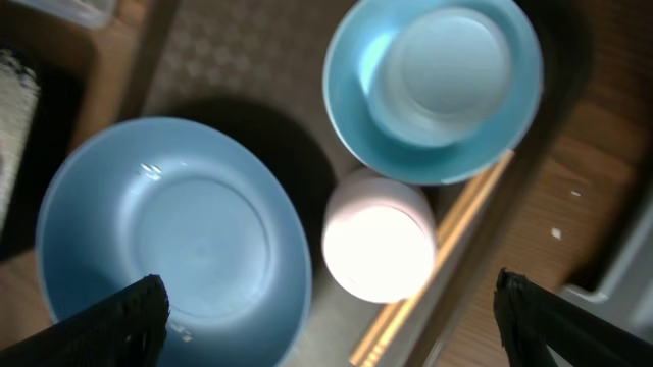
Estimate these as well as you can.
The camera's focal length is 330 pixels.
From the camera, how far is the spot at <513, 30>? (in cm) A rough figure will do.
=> 18cm
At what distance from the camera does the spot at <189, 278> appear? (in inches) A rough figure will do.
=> 11in
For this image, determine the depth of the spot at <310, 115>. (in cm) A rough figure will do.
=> 25cm
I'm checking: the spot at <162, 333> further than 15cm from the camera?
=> no
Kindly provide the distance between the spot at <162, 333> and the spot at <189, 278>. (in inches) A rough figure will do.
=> 8in
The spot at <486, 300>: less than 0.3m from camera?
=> yes
